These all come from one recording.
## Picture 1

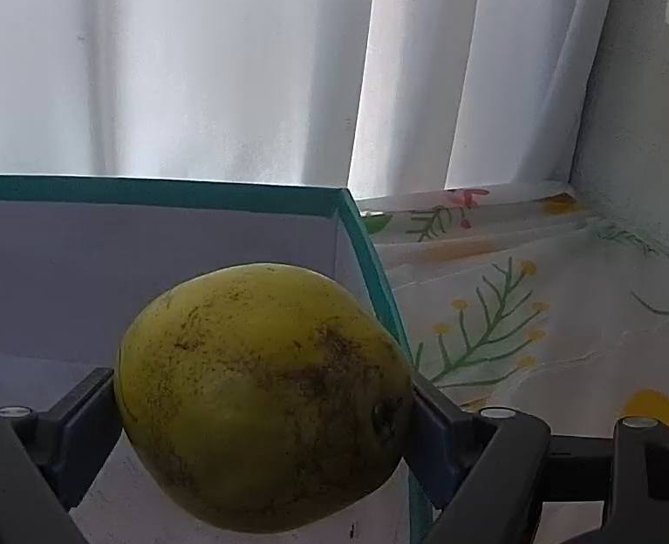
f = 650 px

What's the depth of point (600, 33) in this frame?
49 cm
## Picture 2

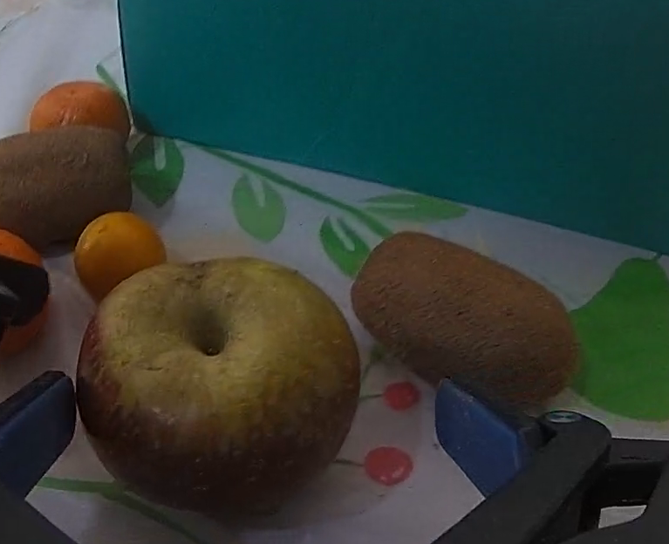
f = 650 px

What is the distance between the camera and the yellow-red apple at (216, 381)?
12 cm
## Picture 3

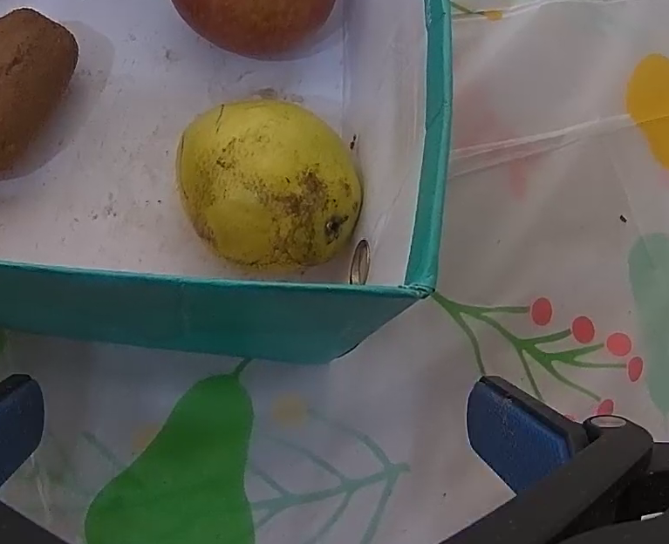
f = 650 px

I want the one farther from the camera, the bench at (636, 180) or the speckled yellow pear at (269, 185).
the bench
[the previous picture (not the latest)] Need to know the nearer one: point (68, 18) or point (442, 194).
point (442, 194)
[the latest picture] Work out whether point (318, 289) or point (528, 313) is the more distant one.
point (528, 313)
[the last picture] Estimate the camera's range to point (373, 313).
15 cm
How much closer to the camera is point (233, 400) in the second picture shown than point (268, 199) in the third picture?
8 cm
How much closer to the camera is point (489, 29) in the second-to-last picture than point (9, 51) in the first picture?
13 cm
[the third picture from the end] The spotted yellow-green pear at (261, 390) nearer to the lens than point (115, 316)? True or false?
true
